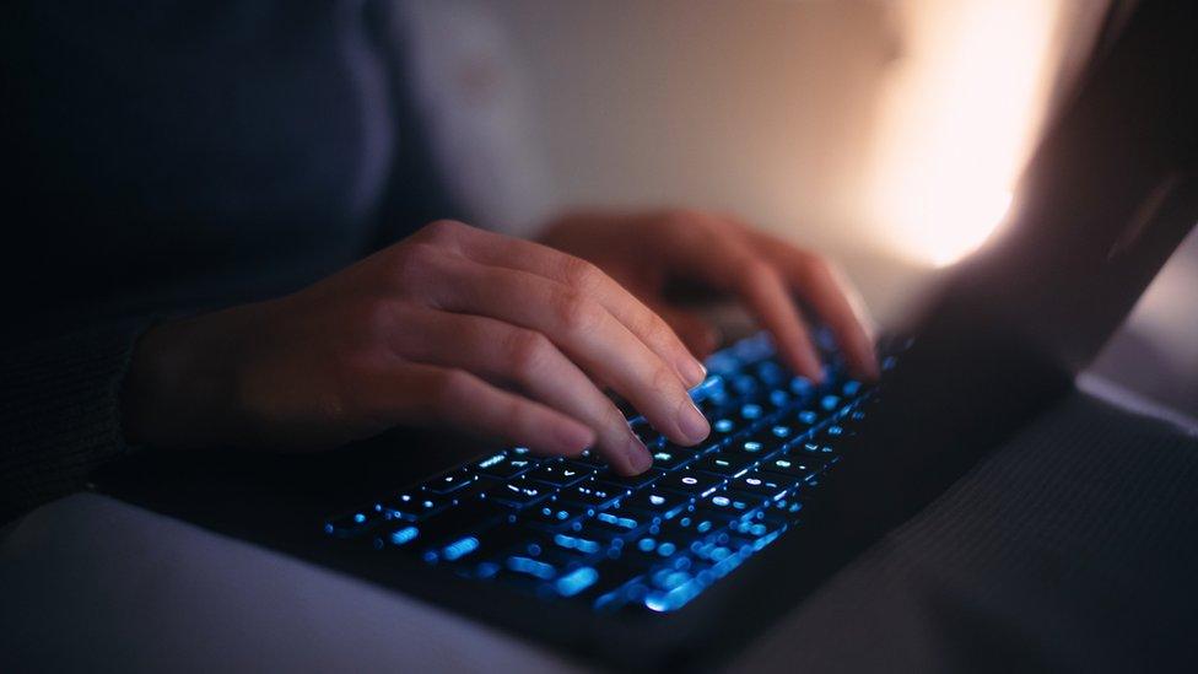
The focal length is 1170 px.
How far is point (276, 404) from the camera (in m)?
0.476
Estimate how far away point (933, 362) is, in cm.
38.6
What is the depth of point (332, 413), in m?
0.470
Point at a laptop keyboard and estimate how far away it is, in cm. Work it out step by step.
Pixel: (643, 510)
Endpoints: (344, 544), (874, 397)
Size in the image = sqrt((874 - 344)^2 + (544 - 397)^2) = 550 px
Actual size: about 19.5 cm
Distance from the camera = focal length * actual size / size in the image = 1170 * 19.5 / 550 = 41.5 cm
